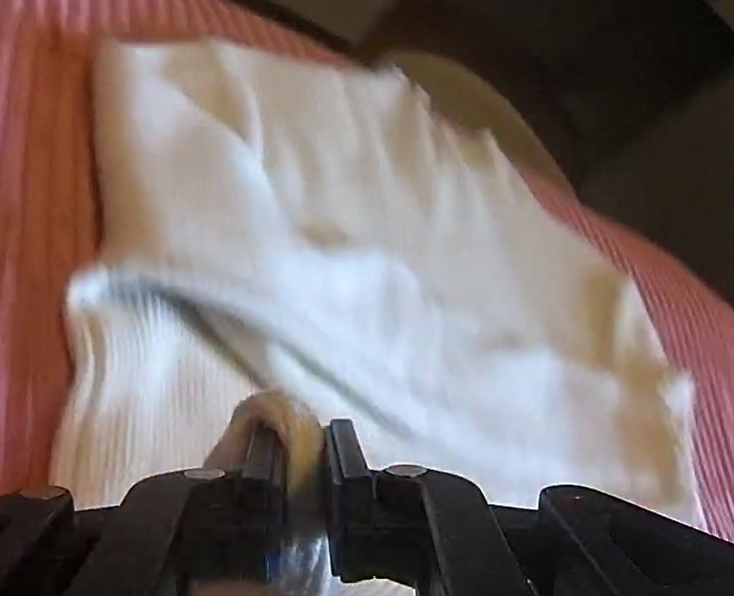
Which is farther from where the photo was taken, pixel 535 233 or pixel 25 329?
pixel 535 233

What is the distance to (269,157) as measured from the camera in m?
0.378

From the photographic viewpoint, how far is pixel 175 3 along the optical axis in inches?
16.56

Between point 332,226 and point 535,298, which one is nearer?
point 332,226

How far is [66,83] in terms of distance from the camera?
1.085 ft

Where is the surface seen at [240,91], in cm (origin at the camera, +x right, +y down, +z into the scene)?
(-6.6, -11.0, 38.3)

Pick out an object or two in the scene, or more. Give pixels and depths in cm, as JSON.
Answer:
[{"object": "white ribbed garment", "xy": [354, 249], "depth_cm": 37.3}]

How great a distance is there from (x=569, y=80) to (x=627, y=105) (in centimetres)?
25.3

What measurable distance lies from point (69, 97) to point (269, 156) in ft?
0.351

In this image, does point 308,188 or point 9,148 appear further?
point 308,188

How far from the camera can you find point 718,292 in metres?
1.428

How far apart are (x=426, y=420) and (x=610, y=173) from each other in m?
1.586

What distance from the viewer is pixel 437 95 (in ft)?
5.318

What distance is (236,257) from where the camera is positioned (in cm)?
30.2

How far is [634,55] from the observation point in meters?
1.800

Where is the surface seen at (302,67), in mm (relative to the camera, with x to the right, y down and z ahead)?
(-37, -135, 424)

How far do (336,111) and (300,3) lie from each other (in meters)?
1.043

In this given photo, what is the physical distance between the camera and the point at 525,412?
0.407m
